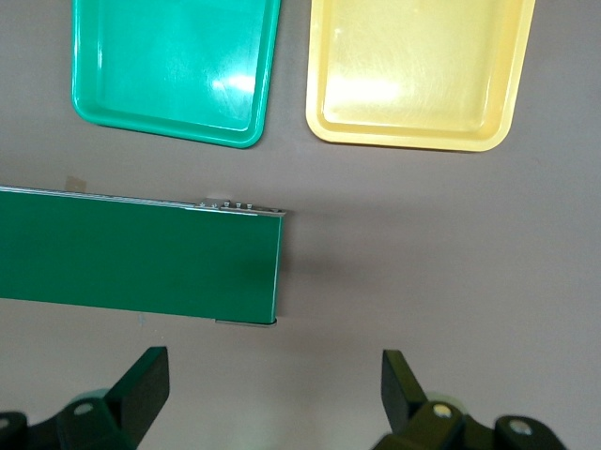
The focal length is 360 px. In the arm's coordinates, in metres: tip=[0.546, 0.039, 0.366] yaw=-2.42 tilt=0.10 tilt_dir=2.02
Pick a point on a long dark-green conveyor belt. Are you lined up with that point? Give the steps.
Long dark-green conveyor belt: pixel (142, 254)
Going straight down, the gripper lands at: (299, 215)
Error right in the picture ≈ -0.203 m
Error up in the picture ≈ -0.040 m
Picture right, in the arm's axes = (cos(yaw), sin(yaw)) = (cos(-2.42), sin(-2.42)) = (-0.751, -0.661)
Picture up, in the arm's axes = (-sin(yaw), cos(yaw)) = (0.661, -0.751)
Move = error right · picture right + error up · picture up = -0.203 · (-0.751, -0.661) + (-0.040) · (0.661, -0.751) = (0.126, 0.164) m
Target = tip + move = (0.546, 0.039) + (0.126, 0.164) = (0.672, 0.203) m
Distance to move = √(0.126² + 0.164²) = 0.207 m
Lined up (within 0.02 m)? 0.207 ≥ 0.02, so no
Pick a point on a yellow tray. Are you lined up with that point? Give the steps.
Yellow tray: pixel (418, 70)
Going straight down, the gripper lands at: (299, 215)
Error right in the picture ≈ 0.158 m
Error up in the picture ≈ 0.194 m
Picture right, in the arm's axes = (cos(yaw), sin(yaw)) = (cos(-2.42), sin(-2.42)) = (-0.751, -0.661)
Picture up, in the arm's axes = (-sin(yaw), cos(yaw)) = (0.661, -0.751)
Move = error right · picture right + error up · picture up = 0.158 · (-0.751, -0.661) + 0.194 · (0.661, -0.751) = (0.010, -0.250) m
Target = tip + move = (0.546, 0.039) + (0.010, -0.250) = (0.556, -0.211) m
Distance to move = √(0.010² + (-0.250)²) = 0.250 m
Lined up (within 0.02 m)? 0.250 ≥ 0.02, so no
